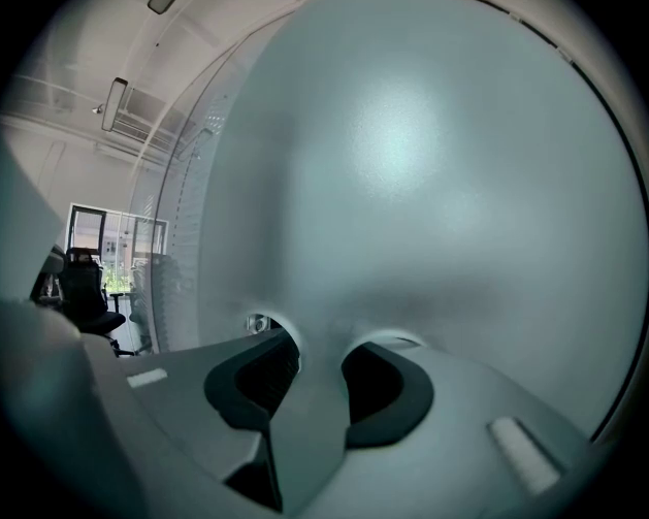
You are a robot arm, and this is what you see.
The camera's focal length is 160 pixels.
Prompt: What's the distance from my viewpoint to the spot at x=410, y=238? Use inches. No need to be exact.
Response: about 5 inches

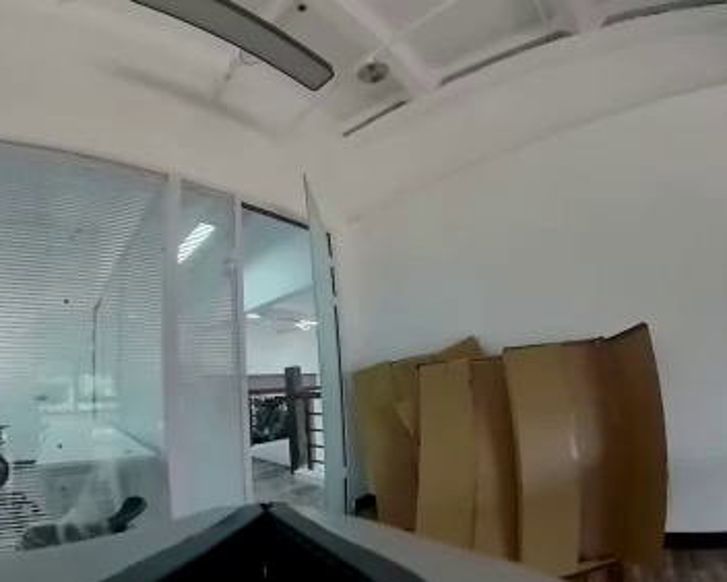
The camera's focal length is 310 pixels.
Prompt: What's the distance from my viewpoint to the spot at x=213, y=374? Use inches. No need to be exact.
Response: about 57 inches

